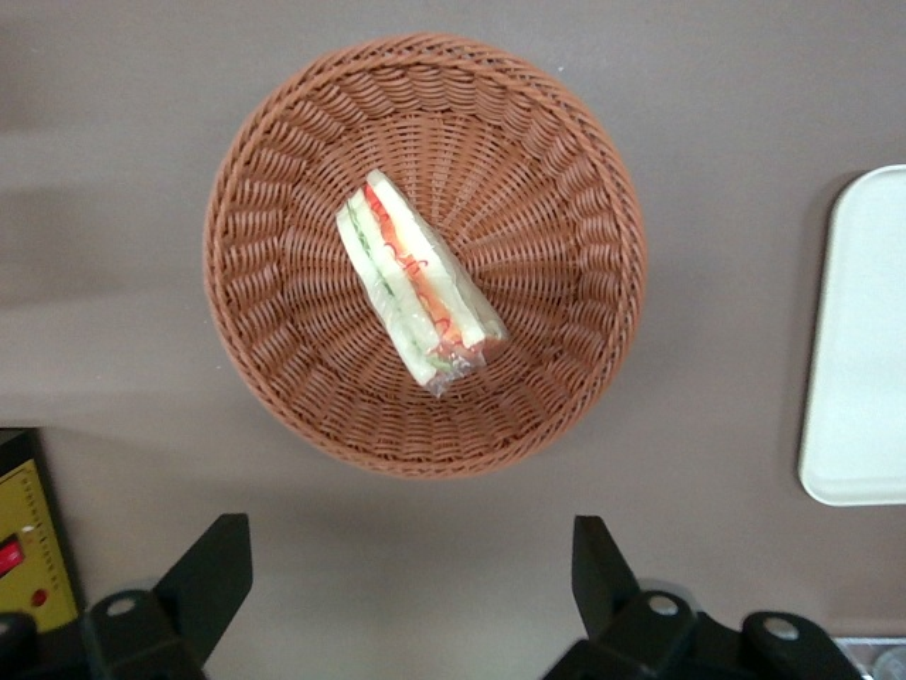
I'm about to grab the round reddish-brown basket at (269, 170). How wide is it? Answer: Something like 287 millimetres.
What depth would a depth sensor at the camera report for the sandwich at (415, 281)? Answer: Maybe 320 millimetres.
